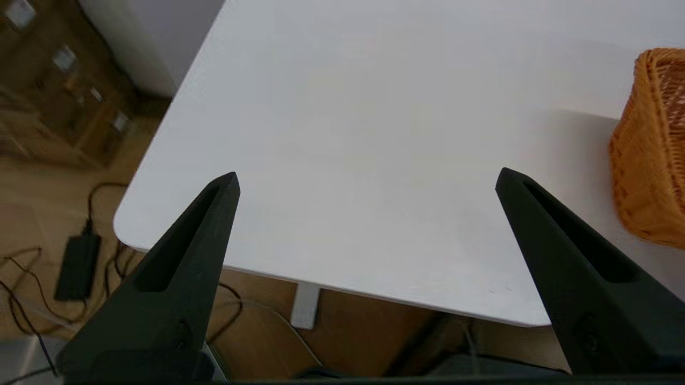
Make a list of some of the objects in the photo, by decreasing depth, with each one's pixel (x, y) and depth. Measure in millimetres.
- cardboard box: [104, 138]; 1090 mm
- black power adapter: [81, 252]; 1018 mm
- cardboard box: [71, 114]; 949 mm
- orange wicker basket: [647, 146]; 288 mm

